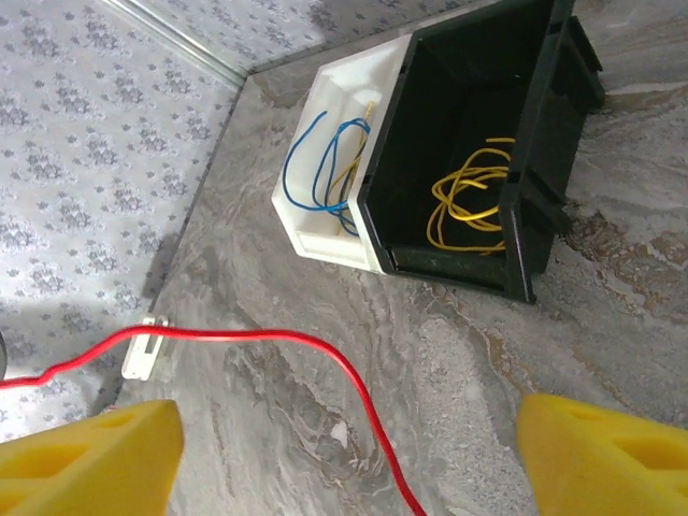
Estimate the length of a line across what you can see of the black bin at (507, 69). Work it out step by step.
Actual size ≈ 13.0 cm
Edge pixels: (386, 111), (572, 161)
Size in pixels = √((572 − 386)² + (161 − 111)²) = 193 px
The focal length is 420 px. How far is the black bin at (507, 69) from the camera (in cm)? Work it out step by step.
Distance = focal length × actual size / size in pixels = 420 × 13.0 / 193 = 28.3 cm
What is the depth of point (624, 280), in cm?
23.7
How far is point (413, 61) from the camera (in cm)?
30.9
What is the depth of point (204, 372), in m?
0.547
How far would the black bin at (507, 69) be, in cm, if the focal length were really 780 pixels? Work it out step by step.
Distance = focal length × actual size / size in pixels = 780 × 13.0 / 193 = 52.5 cm
